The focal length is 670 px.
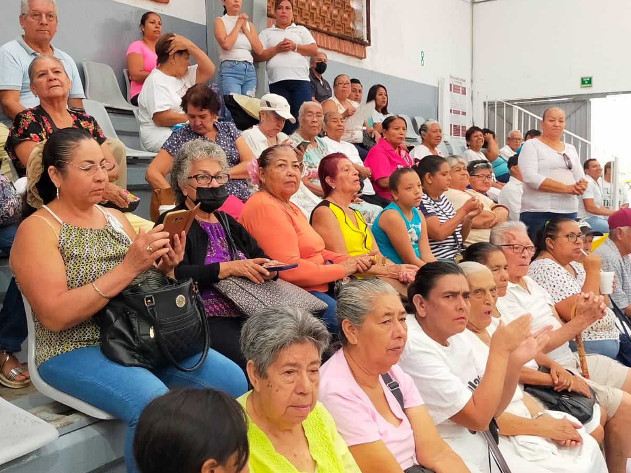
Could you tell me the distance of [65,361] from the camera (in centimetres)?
172

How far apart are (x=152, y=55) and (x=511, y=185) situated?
3.16m

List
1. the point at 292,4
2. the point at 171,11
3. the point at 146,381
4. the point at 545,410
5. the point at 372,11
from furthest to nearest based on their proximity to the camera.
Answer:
the point at 372,11, the point at 292,4, the point at 171,11, the point at 545,410, the point at 146,381

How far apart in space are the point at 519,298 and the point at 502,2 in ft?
29.0

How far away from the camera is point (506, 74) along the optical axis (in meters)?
10.8

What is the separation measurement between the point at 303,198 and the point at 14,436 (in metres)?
2.52

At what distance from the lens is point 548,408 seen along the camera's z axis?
2.81m

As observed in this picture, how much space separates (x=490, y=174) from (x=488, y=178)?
0.12m

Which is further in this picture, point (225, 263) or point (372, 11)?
point (372, 11)

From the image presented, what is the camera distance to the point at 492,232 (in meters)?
3.51

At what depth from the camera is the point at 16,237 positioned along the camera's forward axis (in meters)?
1.74

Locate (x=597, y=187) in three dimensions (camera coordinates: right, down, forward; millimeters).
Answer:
(2961, -515, 7287)

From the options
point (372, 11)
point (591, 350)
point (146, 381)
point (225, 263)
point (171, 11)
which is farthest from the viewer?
point (372, 11)

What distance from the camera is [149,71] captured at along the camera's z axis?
458 centimetres

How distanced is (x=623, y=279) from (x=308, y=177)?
6.57 feet

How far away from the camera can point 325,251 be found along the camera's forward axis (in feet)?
9.85

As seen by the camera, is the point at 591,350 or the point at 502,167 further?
the point at 502,167

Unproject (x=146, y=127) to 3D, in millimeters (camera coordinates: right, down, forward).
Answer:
(-992, -641, 3898)

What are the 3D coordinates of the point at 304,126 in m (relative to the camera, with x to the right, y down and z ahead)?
(-0.07, -0.72, 4.40)

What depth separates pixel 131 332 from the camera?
173 centimetres

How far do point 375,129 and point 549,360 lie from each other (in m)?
3.94

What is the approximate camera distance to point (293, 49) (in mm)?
5474
